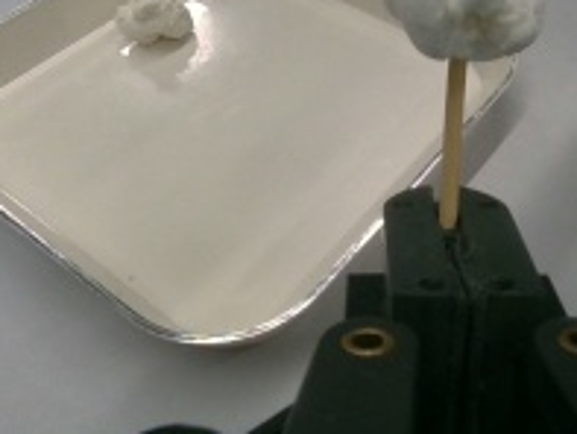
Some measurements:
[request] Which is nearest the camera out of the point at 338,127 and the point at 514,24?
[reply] the point at 514,24
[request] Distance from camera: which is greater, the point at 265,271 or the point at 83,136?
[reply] the point at 83,136
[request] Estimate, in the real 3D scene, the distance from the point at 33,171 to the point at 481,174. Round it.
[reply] 5 in
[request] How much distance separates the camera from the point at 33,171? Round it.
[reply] 8 in
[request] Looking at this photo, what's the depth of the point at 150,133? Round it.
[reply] 8 in
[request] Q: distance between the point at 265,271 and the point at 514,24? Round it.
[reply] 4 in
